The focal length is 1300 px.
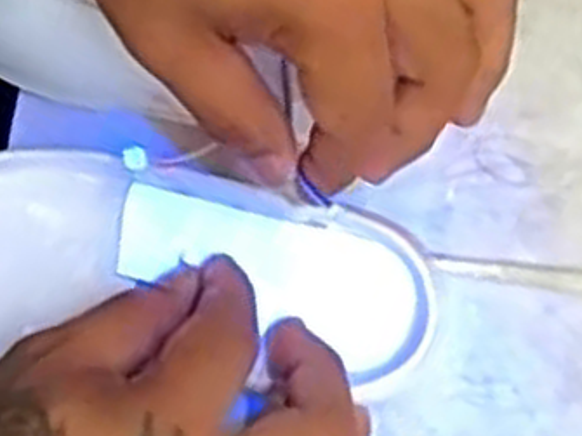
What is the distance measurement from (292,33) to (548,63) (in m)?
0.173

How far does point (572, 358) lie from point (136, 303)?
163mm

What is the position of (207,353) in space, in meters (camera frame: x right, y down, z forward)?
(-0.025, 0.040, 0.388)

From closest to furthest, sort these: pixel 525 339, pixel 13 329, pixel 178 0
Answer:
pixel 178 0 < pixel 13 329 < pixel 525 339

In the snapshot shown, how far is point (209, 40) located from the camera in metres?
0.362

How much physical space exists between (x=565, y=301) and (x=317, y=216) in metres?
0.099

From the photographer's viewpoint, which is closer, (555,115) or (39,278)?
(39,278)

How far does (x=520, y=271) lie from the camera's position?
18.94 inches

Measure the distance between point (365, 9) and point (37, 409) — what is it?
0.467 feet

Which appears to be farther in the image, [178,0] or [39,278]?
[39,278]

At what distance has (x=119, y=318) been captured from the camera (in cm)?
40.2

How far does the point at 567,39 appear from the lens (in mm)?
493

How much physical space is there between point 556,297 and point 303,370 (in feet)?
0.369

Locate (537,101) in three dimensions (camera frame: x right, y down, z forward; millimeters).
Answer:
(89, -43, 488)

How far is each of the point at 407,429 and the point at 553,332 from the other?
2.51 inches

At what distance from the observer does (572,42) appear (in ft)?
1.617

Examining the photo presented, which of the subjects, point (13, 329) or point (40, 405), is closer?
point (40, 405)

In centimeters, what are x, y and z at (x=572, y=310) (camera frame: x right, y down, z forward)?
(9.9, 3.3, 48.0)

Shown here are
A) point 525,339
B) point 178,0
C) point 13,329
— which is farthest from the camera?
point 525,339

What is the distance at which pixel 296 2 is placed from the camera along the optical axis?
339 mm

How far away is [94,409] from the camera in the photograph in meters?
0.360

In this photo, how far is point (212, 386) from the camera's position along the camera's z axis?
37.8cm

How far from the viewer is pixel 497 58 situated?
0.399 metres
